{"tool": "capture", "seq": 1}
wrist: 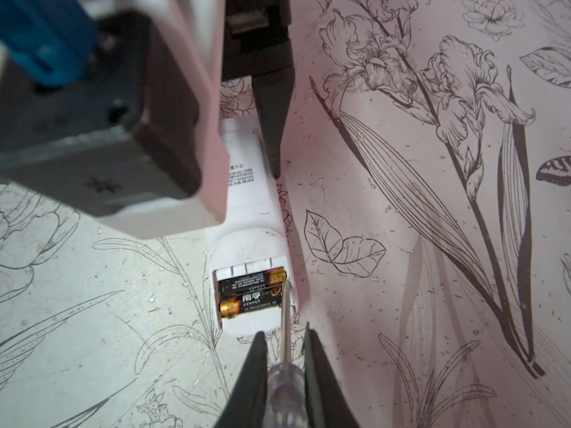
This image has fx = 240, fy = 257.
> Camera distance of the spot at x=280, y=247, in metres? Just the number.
0.163
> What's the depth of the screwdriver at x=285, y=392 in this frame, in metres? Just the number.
0.067
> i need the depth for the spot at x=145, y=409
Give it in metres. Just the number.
0.154
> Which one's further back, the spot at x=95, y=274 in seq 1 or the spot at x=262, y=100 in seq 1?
spot at x=95, y=274 in seq 1
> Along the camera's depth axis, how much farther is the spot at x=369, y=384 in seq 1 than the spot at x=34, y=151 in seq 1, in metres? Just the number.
0.125
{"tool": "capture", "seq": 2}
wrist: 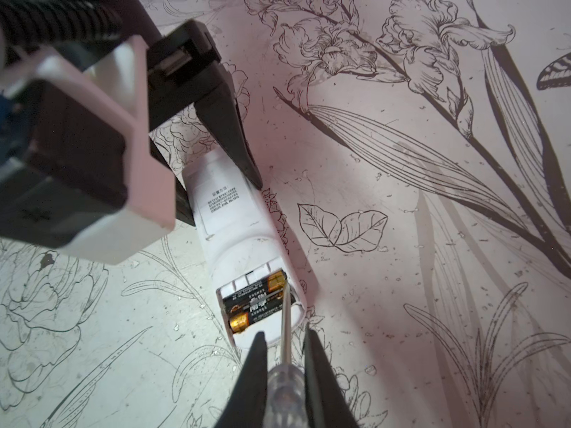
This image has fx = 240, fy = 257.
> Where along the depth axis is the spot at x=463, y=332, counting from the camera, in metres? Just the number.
0.146
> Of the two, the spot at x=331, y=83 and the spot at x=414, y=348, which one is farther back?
spot at x=331, y=83
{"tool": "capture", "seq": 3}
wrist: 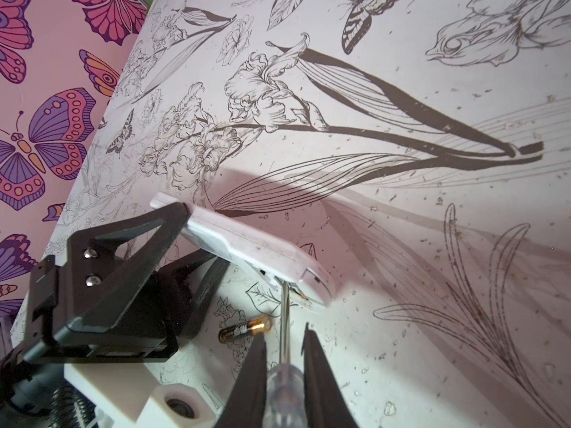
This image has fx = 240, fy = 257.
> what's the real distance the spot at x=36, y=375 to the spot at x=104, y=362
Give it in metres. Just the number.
0.042
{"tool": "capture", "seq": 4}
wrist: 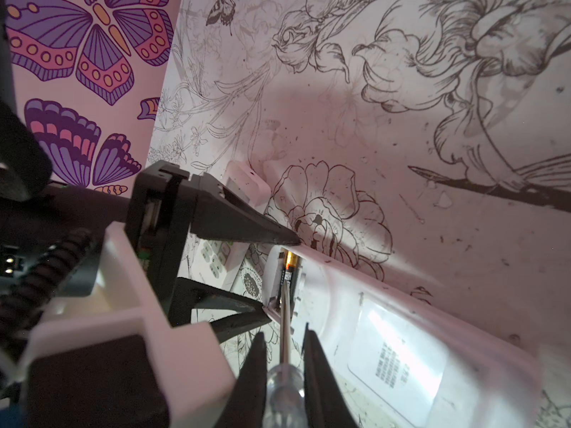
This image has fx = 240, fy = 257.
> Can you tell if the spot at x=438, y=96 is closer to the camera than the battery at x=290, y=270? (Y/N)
Y.
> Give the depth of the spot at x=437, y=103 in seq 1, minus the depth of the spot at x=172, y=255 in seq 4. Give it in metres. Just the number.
0.097
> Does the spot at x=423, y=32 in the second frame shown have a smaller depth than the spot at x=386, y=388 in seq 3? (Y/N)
N.
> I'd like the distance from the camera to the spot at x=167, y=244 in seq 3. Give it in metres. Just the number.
0.152
